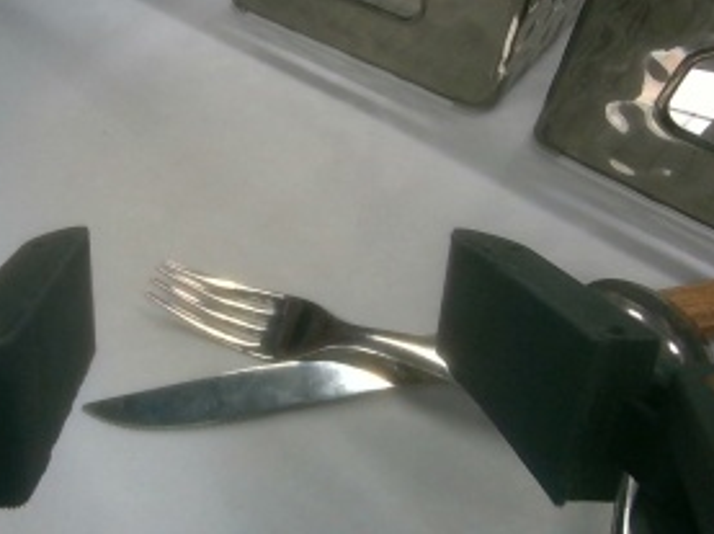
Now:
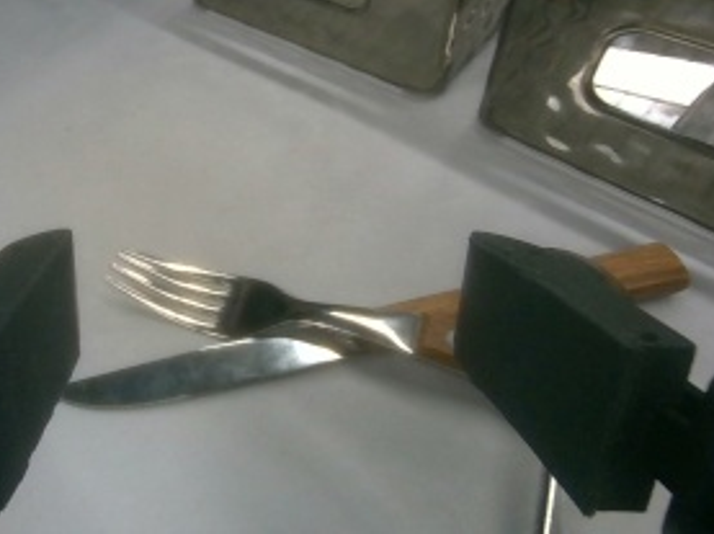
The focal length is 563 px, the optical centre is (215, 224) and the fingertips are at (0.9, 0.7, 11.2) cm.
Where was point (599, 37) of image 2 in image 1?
[680, 57]
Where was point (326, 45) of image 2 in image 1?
[372, 53]
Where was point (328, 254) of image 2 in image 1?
[375, 274]
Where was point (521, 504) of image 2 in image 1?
out of view
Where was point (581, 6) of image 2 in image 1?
[660, 24]
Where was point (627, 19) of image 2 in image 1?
out of view
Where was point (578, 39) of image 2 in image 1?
[653, 59]
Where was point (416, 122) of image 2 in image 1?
[466, 137]
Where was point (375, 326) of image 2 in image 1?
[422, 352]
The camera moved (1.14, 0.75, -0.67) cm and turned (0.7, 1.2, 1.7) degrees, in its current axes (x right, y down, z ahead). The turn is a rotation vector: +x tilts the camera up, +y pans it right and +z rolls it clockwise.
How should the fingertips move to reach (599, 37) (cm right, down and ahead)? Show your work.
Same point in image 1: (680, 57)
Lens distortion: small
With the camera's turn undone = (680, 57) rotated by (-0.7, -1.2, -1.7) degrees = (654, 54)
Disparity in x = 654 − 599 = 55 px
Pixels from centre = 654 − 215 = 439 px
Depth = (focal length × move right − pixels from centre × move ahead) ÷ disparity = (563 × 1.14 − 439 × (-0.67)) ÷ 55 = (641.82 − (-294.13)) ÷ 55 = 935.95 ÷ 55 = 17.0 cm
Right of the camera = (x − centre x) × depth ÷ focal length = (599 − 215) × 17.0 ÷ 563 = 11.6 cm
Down from the camera = (y − centre y) × depth ÷ focal length = (37 − 224) × 17.0 ÷ 563 = -5.6 cm
Offset = (right, down, depth) − fingertips = (11.6, -5.6, 17.0) − (0.9, 0.7, 11.2) = (10.7, -6.3, 5.8) cm
Would closing now pinch that exact spot? no
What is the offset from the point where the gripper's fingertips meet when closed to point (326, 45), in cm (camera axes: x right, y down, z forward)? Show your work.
Same point in image 1: (372, 53)
Lens distortion: small
With the camera's turn undone = (372, 53) rotated by (-0.7, -1.2, -1.7) degrees = (354, 57)
Disparity in x = 354 − 326 = 28 px
Pixels from centre = 354 − 215 = 139 px
Depth = (focal length × move right − pixels from centre × move ahead) ÷ disparity = (563 × 1.14 − 139 × (-0.67)) ÷ 28 = (641.82 − (-93.13)) ÷ 28 = 734.95 ÷ 28 = 26.2 cm
Right of the camera = (x − centre x) × depth ÷ focal length = (326 − 215) × 26.2 ÷ 563 = 5.2 cm
Down from the camera = (y − centre y) × depth ÷ focal length = (45 − 224) × 26.2 ÷ 563 = -8.3 cm
Offset = (right, down, depth) − fingertips = (5.2, -8.3, 26.2) − (0.9, 0.7, 11.2) = (4.3, -9.0, 15.0) cm
Would closing now pinch that exact spot? no
